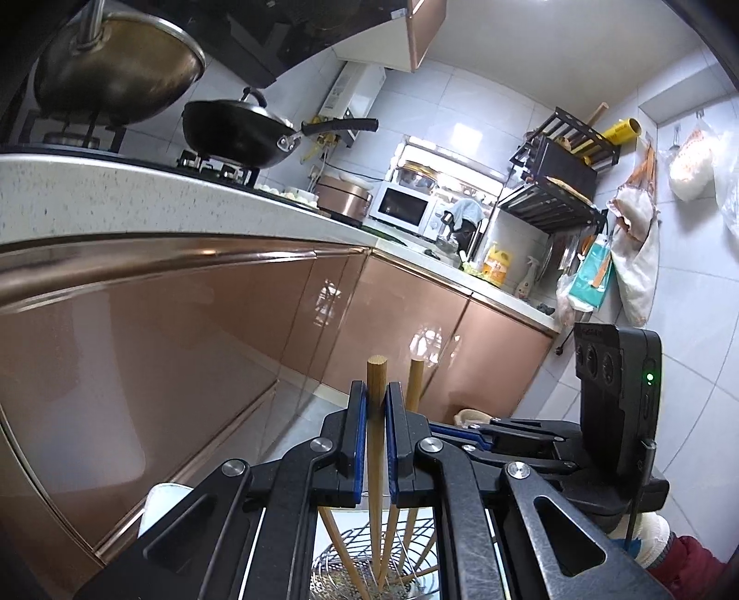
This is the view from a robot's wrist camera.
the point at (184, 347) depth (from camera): 267mm
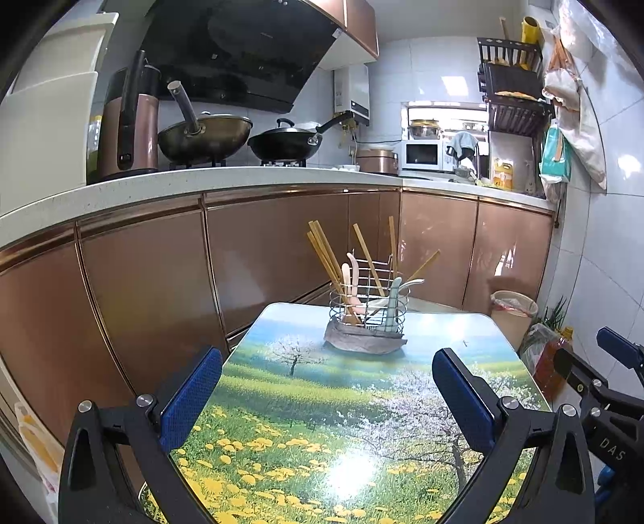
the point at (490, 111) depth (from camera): 948mm
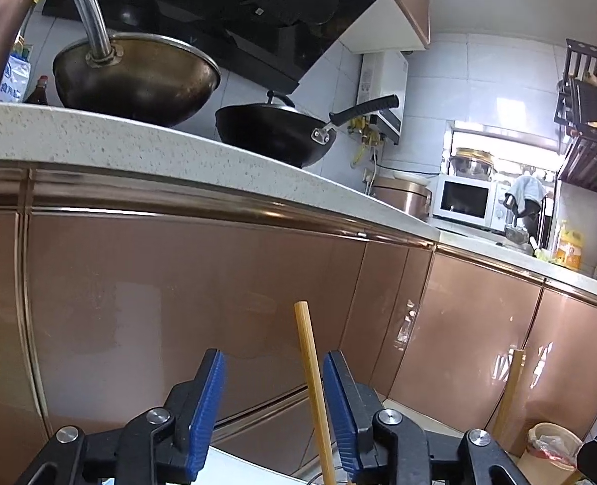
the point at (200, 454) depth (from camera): 64mm
